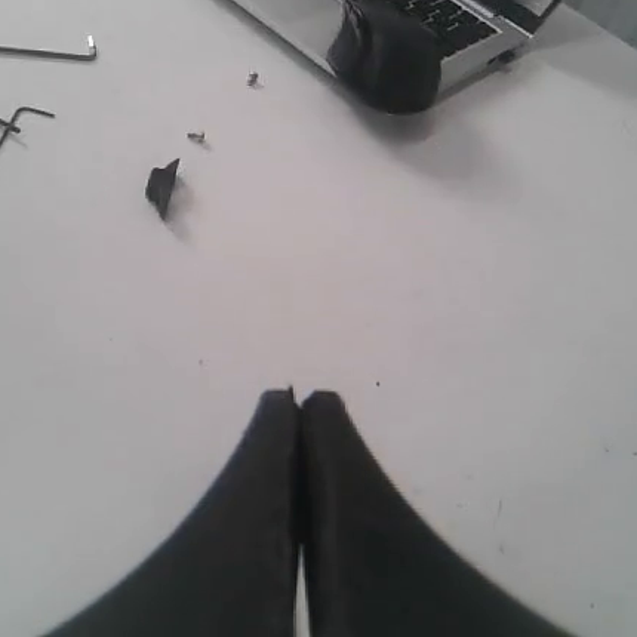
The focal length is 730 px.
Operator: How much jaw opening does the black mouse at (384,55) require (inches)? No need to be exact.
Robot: Around 3 inches.
